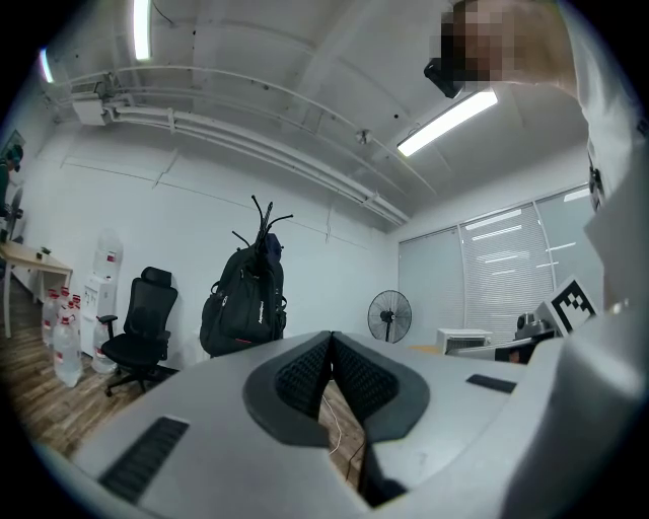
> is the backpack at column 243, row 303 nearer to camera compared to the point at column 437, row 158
yes
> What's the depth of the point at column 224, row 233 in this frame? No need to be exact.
5 feet
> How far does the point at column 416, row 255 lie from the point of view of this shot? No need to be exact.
8 feet
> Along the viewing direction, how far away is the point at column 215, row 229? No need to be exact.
5 feet
